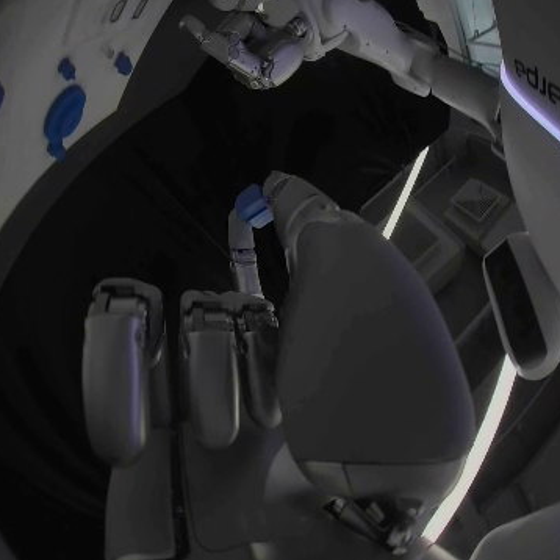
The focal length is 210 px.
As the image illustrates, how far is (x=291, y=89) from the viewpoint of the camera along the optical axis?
2.527 ft

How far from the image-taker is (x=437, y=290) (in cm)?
205.9

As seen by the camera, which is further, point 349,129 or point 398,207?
point 398,207

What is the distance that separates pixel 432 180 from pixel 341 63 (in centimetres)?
259.9

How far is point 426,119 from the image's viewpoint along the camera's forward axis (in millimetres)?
1117

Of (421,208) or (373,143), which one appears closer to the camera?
(373,143)

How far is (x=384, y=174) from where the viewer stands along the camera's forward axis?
119.7 cm

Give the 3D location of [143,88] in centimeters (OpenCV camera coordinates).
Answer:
(-28.9, -31.6, 31.3)

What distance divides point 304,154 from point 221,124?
0.41m

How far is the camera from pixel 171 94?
0.52m

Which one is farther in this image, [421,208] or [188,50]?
[421,208]

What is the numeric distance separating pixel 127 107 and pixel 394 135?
4.529 feet

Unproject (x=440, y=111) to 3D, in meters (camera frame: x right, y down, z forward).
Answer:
(1.227, -1.023, 1.123)

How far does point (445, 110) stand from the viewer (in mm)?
1133

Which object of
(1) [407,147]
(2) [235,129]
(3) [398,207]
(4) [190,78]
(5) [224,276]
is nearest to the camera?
(4) [190,78]

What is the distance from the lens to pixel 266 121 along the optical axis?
786mm

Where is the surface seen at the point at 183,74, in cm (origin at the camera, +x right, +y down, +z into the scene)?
(-28.7, -48.0, 46.6)

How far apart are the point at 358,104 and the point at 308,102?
31.7 cm

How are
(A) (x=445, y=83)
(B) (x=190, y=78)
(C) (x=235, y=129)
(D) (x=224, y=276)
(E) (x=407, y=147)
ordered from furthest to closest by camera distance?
1. (E) (x=407, y=147)
2. (D) (x=224, y=276)
3. (C) (x=235, y=129)
4. (B) (x=190, y=78)
5. (A) (x=445, y=83)

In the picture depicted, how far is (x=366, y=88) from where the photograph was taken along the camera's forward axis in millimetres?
887

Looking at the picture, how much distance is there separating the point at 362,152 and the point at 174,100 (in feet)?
3.20

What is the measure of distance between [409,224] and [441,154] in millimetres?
1183

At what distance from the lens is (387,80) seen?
897mm
